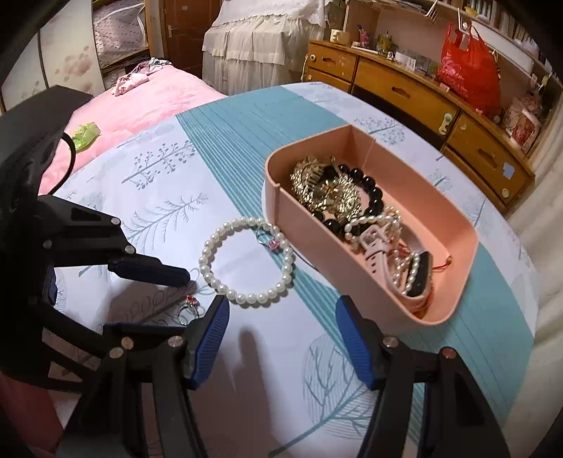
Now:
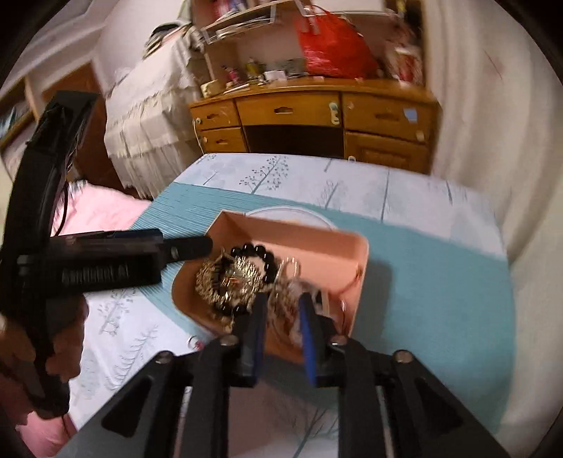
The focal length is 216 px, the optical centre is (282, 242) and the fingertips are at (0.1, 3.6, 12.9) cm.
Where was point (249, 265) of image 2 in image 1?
[353, 190]
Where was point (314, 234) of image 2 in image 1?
[433, 196]
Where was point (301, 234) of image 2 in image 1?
[420, 191]
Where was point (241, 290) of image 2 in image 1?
[339, 207]
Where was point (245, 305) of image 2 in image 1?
[340, 224]
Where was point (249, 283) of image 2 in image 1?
[348, 206]
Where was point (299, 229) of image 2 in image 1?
[421, 183]
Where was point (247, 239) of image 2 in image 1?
[357, 166]
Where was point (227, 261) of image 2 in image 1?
[330, 173]
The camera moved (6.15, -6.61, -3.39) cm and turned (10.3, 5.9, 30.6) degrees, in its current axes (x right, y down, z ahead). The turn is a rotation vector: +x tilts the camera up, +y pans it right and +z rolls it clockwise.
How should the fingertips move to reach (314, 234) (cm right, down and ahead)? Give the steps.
Same point in image 1: (433, 196)
Lens distortion: too large to triangulate
Depth by eye ≈ 22.5 cm
Right of the camera = (x − centre x) × depth / focal length = (314 − 282) × 22.5 / 216 = 3.3 cm
Down from the camera = (y − centre y) × depth / focal length = (234 − 242) × 22.5 / 216 = -0.8 cm
From the fingertips = (right, down, depth) − fingertips = (3.3, -0.8, 22.5) − (0.1, 3.6, 12.9) = (3.2, -4.4, 9.6) cm
Between the fingers? no
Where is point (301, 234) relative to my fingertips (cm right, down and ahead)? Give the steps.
Same point in image 1: (420, 191)
Lens distortion: too large to triangulate
Depth by eye ≈ 23.3 cm
Right of the camera = (x − centre x) × depth / focal length = (301 − 282) × 23.3 / 216 = 2.0 cm
Down from the camera = (y − centre y) × depth / focal length = (234 − 242) × 23.3 / 216 = -0.9 cm
From the fingertips = (right, down, depth) − fingertips = (2.0, -0.9, 23.3) − (0.1, 3.6, 12.9) = (1.9, -4.5, 10.4) cm
Between the fingers? no
